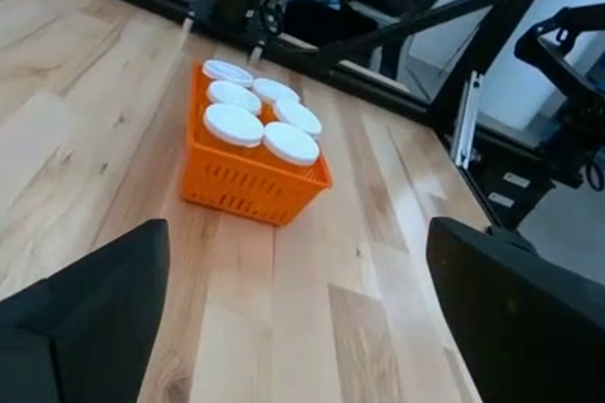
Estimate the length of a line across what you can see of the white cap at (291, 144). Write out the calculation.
Physical span ≈ 4.4 cm
Opposite edges: (264, 131), (317, 157)
Span in the image = √((317 - 264)² + (157 - 131)²) = 59 px
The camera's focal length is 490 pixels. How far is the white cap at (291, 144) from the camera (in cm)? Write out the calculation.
Distance = focal length · physical span / span in the image = 490 · 4.4 / 59 = 36.5 cm
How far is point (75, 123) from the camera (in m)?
0.40
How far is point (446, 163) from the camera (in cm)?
68.5
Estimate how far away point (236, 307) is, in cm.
30.8
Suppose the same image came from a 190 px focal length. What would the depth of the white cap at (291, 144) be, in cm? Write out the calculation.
Distance = focal length · physical span / span in the image = 190 · 4.4 / 59 = 14.2 cm
